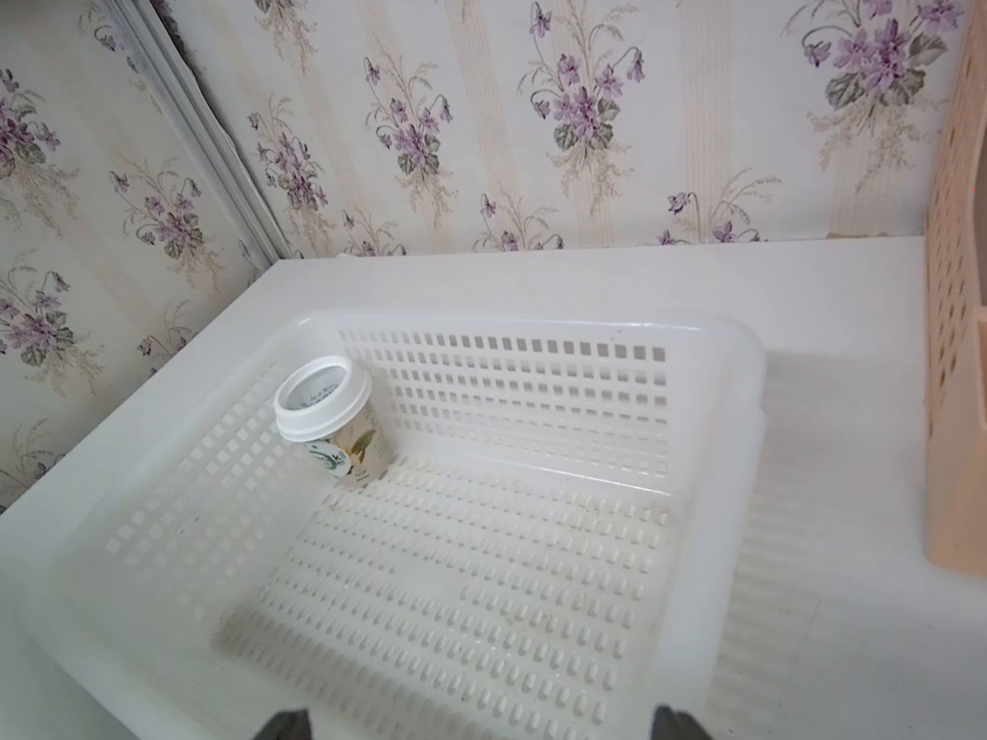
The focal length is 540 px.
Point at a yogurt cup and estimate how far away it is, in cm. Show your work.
Pixel: (323, 410)
Edge pixels: (288, 376), (392, 456)
Size in the image = √((392 - 288)² + (456 - 376)²) = 131 px
True size ≈ 9.7 cm
Depth = focal length × true size / size in the image = 540 × 9.7 / 131 = 40.0 cm
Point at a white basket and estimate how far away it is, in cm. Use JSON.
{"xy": [478, 607], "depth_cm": 32.5}
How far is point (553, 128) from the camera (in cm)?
55.1
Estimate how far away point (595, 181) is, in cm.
56.2
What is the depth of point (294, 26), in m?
0.619
